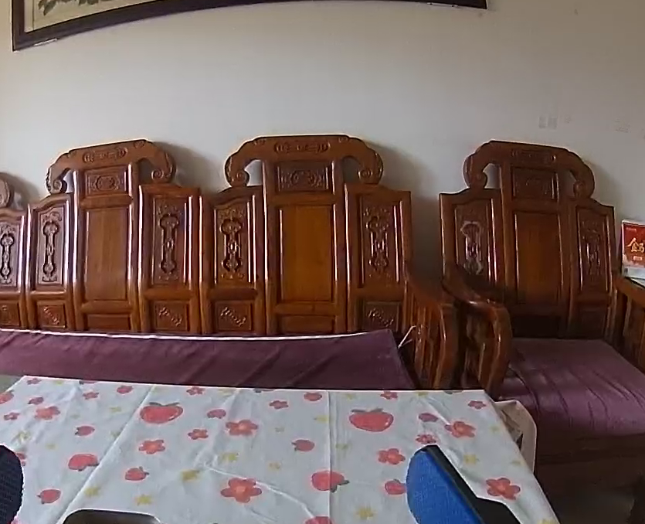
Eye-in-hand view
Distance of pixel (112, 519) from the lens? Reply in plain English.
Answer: The depth of pixel (112, 519) is 45.8 cm.
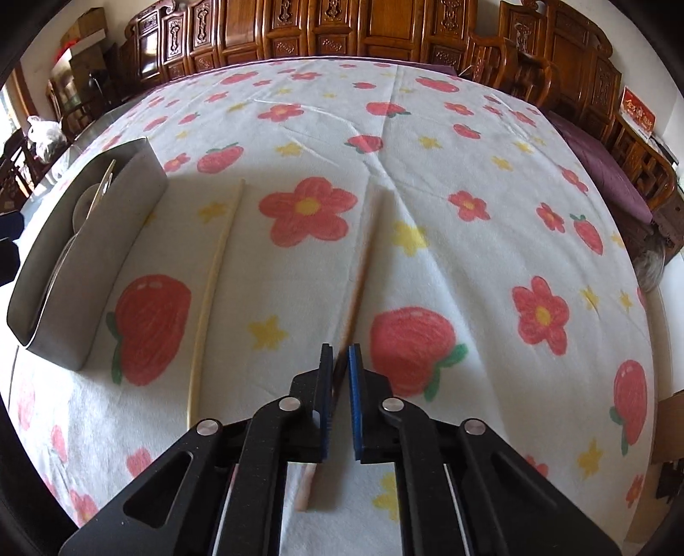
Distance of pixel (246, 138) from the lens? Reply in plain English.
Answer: The depth of pixel (246, 138) is 23.3 cm.
